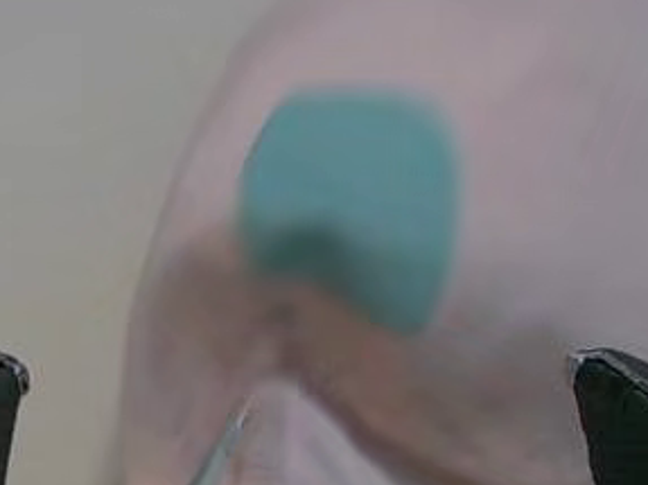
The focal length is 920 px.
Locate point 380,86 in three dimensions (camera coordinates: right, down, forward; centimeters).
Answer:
(1.0, -2.7, 16.6)

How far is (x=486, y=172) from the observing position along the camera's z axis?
0.502ft

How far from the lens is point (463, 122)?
157 mm

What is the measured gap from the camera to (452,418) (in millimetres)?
157

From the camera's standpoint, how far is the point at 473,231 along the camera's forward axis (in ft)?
0.479

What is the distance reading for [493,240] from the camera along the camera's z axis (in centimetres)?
14.6

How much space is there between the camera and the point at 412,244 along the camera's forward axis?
5.92 inches

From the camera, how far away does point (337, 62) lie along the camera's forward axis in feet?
0.567

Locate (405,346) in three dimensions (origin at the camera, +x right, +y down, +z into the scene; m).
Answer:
(0.013, 0.017, 0.151)

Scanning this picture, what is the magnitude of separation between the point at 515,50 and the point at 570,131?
20 mm

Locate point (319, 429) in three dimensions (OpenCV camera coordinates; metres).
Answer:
(-0.001, 0.038, 0.188)

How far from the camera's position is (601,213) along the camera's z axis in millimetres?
157

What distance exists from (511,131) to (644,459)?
74 millimetres

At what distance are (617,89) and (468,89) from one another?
2.7cm

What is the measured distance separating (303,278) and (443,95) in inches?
1.52

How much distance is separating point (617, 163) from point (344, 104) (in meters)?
0.046

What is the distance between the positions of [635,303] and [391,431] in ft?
0.165

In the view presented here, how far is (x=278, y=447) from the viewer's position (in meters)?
0.192
